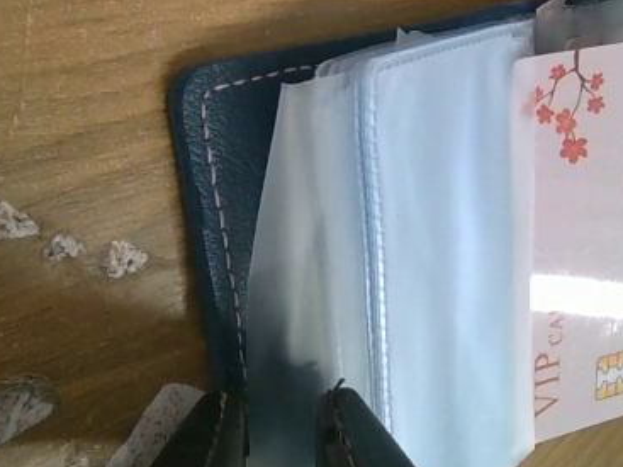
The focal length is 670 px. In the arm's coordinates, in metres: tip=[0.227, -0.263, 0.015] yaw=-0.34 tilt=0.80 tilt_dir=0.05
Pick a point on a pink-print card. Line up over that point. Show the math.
Pink-print card: at (622, 118)
Spot straight below the gripper: (278, 432)
Error right in the picture ≈ 0.076 m
Error up in the picture ≈ 0.042 m
Picture right, in the arm's axes = (cos(yaw), sin(yaw)) = (cos(-0.34), sin(-0.34)) = (0.943, -0.333)
Picture up, in the arm's axes = (-sin(yaw), cos(yaw)) = (0.333, 0.943)
Move = error right * picture right + error up * picture up = 0.076 * (0.943, -0.333) + 0.042 * (0.333, 0.943) = (0.086, 0.014) m
New position = tip + move = (0.227, -0.263) + (0.086, 0.014) = (0.313, -0.249) m
Length of the move = sqrt(0.086^2 + 0.014^2) = 0.087 m
Lined up before the move (within 0.02 m)? 0.087 >= 0.02, so no
